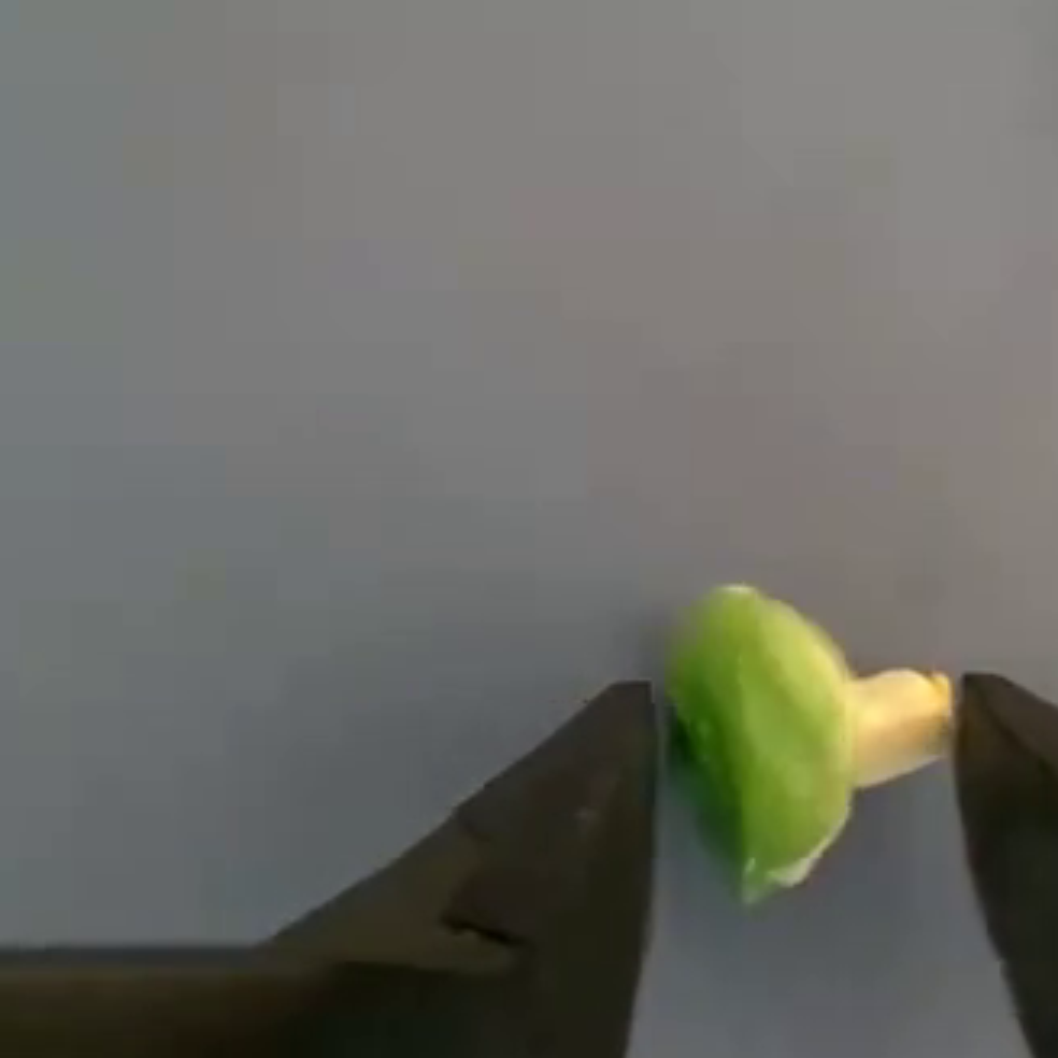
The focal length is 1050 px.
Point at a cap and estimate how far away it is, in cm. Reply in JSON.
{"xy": [708, 724], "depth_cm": 10.2}
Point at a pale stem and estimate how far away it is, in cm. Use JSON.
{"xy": [898, 727], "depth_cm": 10.6}
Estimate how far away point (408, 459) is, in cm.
11.2
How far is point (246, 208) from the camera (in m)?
0.110
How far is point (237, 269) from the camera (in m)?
0.109
